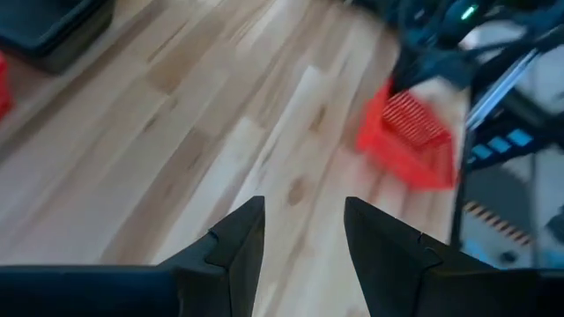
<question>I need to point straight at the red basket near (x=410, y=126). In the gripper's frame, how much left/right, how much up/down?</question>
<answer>Right: 189 millimeters / down: 47 millimeters.</answer>
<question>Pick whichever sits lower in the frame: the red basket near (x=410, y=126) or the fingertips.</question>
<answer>The fingertips.</answer>
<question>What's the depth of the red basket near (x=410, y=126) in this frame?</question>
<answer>Roughly 453 millimeters.</answer>
